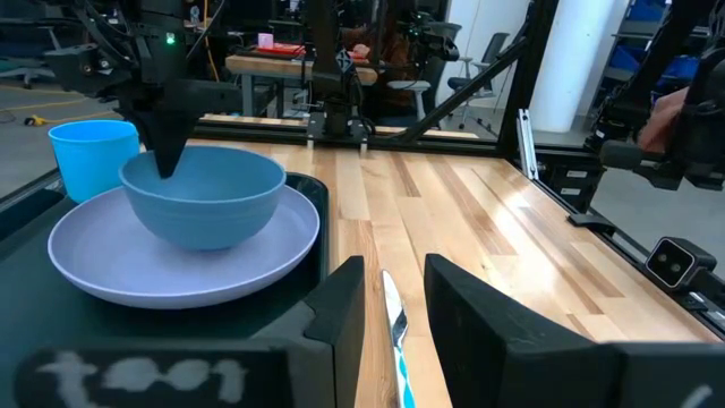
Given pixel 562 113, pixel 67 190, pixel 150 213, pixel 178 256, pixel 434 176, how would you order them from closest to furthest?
pixel 150 213 < pixel 178 256 < pixel 67 190 < pixel 434 176 < pixel 562 113

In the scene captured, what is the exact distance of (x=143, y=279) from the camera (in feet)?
1.094

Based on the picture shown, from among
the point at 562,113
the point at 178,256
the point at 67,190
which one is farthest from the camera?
the point at 562,113

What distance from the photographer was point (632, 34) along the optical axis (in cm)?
359.4

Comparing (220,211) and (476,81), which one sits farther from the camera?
(476,81)

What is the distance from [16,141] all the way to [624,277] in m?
3.684

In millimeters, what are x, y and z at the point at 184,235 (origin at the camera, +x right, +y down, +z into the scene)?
(-155, 24, 312)

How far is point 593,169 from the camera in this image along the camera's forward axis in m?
0.812

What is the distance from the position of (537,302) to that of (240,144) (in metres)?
0.584

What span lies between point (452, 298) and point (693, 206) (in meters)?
3.664

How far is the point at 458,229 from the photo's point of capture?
0.501 m

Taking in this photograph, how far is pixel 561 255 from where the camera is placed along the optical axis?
468 mm

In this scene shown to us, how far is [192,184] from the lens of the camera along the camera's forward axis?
0.405m

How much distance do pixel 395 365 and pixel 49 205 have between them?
0.445 m

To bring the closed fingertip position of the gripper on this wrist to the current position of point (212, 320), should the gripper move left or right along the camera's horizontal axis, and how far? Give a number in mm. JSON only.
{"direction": "left", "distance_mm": 138}

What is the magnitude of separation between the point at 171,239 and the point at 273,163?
0.131m

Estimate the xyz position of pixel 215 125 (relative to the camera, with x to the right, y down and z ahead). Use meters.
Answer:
(-0.313, -0.172, 0.765)

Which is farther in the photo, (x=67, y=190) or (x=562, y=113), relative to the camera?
(x=562, y=113)

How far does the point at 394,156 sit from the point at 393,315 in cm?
45.4

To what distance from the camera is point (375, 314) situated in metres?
0.339

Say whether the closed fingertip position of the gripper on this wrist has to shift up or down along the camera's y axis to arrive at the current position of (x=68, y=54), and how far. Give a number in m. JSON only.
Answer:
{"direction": "up", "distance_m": 0.142}

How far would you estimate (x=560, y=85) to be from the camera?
3.601 metres

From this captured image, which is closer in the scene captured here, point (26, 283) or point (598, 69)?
point (26, 283)

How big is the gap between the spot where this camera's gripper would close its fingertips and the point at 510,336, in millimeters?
50

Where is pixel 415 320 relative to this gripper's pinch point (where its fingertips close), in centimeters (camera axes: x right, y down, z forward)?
(3.6, 8.5, 22.9)

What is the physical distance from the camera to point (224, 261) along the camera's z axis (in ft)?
1.224

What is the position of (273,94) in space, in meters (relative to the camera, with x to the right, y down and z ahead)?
(-0.676, -0.829, 2.694)
